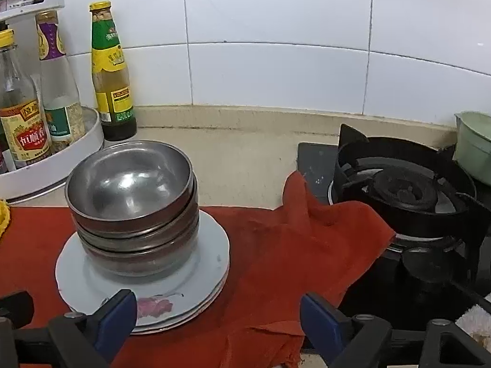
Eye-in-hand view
<question>Imagine sliding the top bowl at (x=132, y=187) to where the red cloth at (x=301, y=246) is: how far left/right, up/down and forward/back does it go, by the camera's axes? [inches] Use signs: + is right and down and forward.</question>
<answer>(6.4, 2.3, 0.9)</answer>
<question>Quick one: the top bowl at (x=132, y=187) narrower than 2 in? (Y/N)</question>
<answer>N</answer>
